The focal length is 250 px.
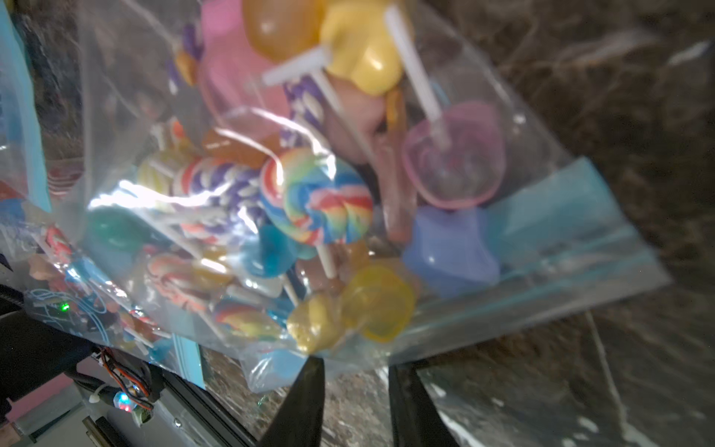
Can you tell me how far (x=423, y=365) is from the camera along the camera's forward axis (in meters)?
0.091

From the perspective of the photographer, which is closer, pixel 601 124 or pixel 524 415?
pixel 601 124

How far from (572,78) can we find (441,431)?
78 mm

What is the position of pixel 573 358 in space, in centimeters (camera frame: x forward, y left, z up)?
(6.7, -5.9, -3.4)

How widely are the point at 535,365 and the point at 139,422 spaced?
311mm

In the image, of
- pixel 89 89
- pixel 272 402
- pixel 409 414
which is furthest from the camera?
pixel 272 402

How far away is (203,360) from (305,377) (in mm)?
148

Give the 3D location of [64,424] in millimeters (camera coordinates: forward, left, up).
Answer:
(492, 574, -372)

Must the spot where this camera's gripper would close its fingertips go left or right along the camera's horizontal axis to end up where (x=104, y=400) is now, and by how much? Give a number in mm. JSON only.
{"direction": "left", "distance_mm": 247}

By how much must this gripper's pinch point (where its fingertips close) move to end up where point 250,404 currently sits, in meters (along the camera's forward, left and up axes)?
(0.075, 0.072, -0.065)

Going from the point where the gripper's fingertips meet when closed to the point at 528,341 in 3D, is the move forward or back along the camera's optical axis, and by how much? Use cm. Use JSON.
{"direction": "back", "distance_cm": 2.4}

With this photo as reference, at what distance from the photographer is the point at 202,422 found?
0.223m

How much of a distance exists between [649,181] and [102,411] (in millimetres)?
732

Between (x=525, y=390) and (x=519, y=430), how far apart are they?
0.67 inches

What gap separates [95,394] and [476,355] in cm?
36.3

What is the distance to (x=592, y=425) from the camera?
0.071 m

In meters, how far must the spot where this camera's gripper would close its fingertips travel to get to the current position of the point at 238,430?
0.169

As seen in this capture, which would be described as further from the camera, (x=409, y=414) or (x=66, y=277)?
(x=66, y=277)

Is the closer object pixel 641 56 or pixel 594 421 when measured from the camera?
pixel 641 56

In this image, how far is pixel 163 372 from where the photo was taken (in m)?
0.224

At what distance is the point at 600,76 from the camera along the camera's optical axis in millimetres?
48

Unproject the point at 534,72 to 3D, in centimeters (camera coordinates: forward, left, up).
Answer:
(5.2, -3.7, 2.9)

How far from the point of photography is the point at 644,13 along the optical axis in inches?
1.69

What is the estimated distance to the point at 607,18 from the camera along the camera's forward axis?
4.5 centimetres

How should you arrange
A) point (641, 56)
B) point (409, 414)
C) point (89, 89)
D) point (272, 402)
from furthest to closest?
1. point (272, 402)
2. point (89, 89)
3. point (409, 414)
4. point (641, 56)

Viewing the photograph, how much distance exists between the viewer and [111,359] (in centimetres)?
23.0

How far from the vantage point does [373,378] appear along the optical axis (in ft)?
0.346
